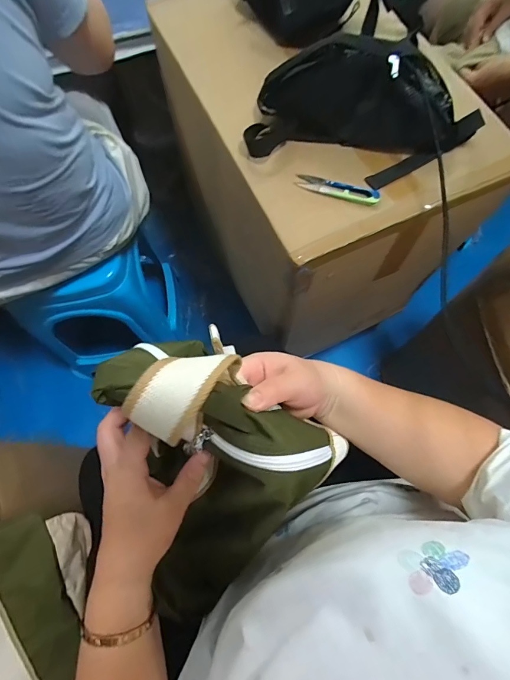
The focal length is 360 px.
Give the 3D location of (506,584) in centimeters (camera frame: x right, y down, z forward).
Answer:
(13.9, 13.5, 19.6)

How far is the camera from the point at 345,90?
48.8cm

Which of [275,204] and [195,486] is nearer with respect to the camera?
[195,486]

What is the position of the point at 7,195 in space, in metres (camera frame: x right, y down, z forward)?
(-0.318, -0.186, 0.456)

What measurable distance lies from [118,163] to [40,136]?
0.811 feet

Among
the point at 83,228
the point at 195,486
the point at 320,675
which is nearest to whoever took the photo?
the point at 320,675

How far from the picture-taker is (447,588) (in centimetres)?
20.6

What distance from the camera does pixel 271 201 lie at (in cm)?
49.1

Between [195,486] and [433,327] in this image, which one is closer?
[195,486]

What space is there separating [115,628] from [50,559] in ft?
0.808

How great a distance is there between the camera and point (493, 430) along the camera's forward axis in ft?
1.119

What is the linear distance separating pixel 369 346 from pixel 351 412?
872 mm

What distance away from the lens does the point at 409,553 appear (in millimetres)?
229

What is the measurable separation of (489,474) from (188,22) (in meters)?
0.774

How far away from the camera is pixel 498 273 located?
61.4 centimetres

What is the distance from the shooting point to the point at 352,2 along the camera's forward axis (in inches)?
22.72

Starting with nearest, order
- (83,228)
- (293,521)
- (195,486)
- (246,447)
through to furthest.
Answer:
(246,447) → (195,486) → (293,521) → (83,228)

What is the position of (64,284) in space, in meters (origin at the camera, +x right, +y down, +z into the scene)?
(-0.380, -0.111, 0.709)

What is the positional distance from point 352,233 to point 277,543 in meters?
0.395

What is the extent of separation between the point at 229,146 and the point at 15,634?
2.211 ft

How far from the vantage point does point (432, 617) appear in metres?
0.199

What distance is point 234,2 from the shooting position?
608 mm

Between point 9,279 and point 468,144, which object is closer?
point 468,144
